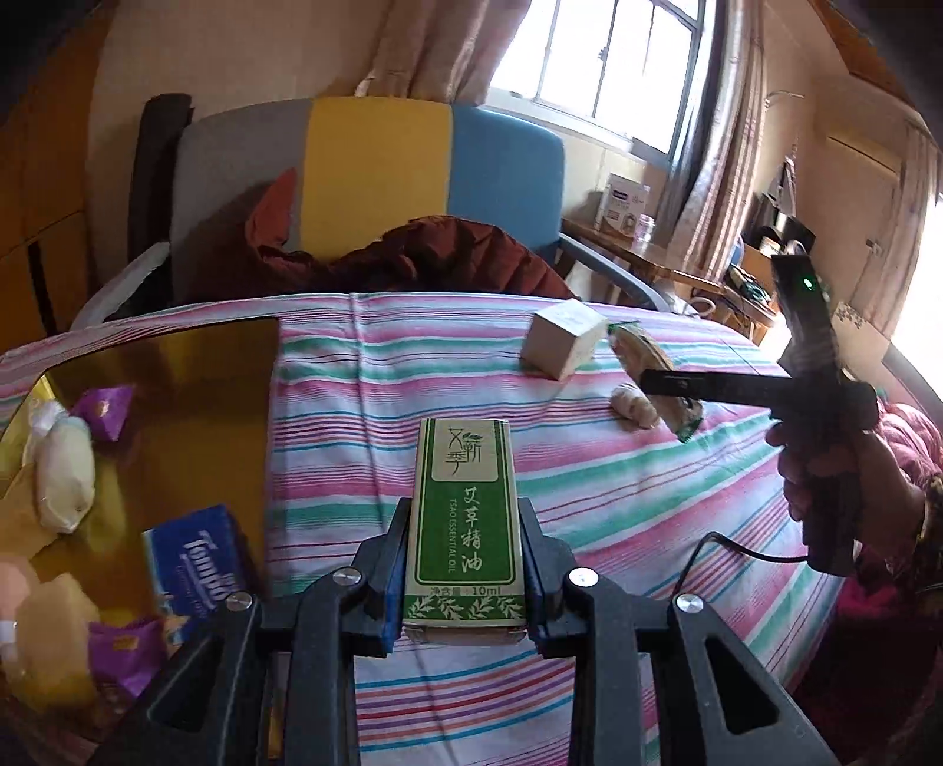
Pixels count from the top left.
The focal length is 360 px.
Hey, how wide's the green essential-oil box at (x=464, y=519)? Tell me briefly.
1.2 inches
When you look at this picture and think about how far things are from the camera, which would you say is nearer, the blue packet at (x=201, y=566) or the knotted white cloth at (x=634, y=404)? Tell me briefly.
Looks like the blue packet.
farther from camera: the gold-lined gift box at (x=177, y=377) or the green essential-oil box at (x=464, y=519)? Tell me briefly.
Probably the gold-lined gift box.
